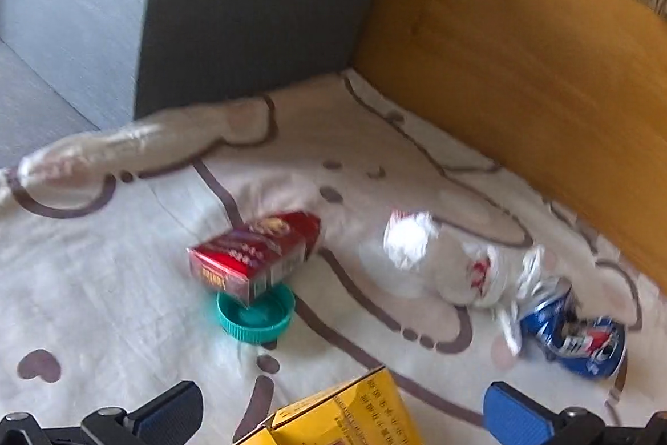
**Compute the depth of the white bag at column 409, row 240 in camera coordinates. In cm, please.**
Depth: 28.9 centimetres.

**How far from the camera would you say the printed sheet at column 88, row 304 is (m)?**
Maybe 0.231 metres.

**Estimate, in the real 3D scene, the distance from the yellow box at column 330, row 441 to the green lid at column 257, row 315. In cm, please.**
Somewhere around 9.8 centimetres.

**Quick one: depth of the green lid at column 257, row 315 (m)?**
0.263 metres or so.

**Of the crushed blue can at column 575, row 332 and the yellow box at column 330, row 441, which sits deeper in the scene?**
The crushed blue can is the more distant one.

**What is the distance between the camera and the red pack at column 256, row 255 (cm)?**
About 26.0 centimetres.

